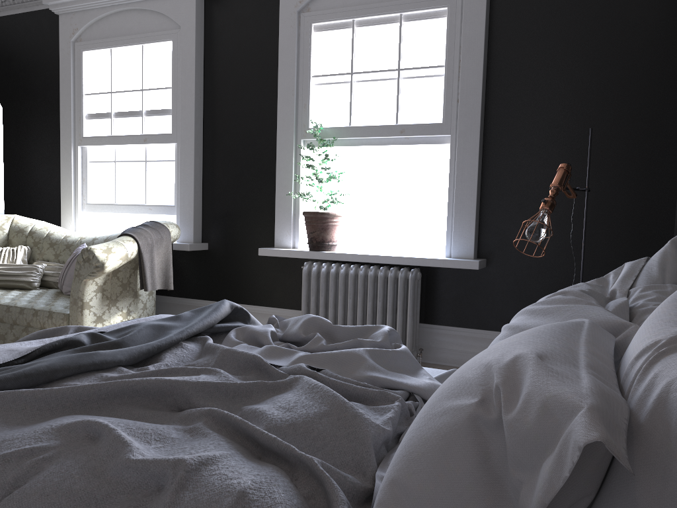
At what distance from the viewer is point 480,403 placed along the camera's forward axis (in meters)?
1.02

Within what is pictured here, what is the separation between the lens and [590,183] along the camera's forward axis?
441 cm

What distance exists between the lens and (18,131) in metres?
6.96

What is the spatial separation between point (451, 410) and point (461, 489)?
0.47 ft

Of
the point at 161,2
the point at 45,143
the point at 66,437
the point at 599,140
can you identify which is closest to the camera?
the point at 66,437

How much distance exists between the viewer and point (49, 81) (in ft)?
22.0

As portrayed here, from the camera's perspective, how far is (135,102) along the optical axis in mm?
6083

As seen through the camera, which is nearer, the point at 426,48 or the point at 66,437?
the point at 66,437

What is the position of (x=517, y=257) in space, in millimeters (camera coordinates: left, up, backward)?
(-1430, 64, -4669)

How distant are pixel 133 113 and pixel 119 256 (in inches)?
92.1

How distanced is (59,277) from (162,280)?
119cm

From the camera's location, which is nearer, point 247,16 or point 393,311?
point 393,311

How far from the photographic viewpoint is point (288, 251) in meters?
5.19

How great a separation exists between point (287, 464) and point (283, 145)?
4.31 metres

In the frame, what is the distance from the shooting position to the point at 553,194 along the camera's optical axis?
3.25 meters

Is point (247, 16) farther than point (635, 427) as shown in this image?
Yes

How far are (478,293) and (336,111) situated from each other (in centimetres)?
200

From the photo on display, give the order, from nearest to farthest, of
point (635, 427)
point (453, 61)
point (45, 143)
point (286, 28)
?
point (635, 427) → point (453, 61) → point (286, 28) → point (45, 143)

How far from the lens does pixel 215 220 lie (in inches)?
231

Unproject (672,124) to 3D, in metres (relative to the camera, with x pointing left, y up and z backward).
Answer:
(-2.37, 1.00, -4.17)

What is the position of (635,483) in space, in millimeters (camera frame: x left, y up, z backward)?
(-441, -323, -871)

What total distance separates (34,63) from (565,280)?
20.5ft

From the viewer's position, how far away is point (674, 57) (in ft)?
13.6
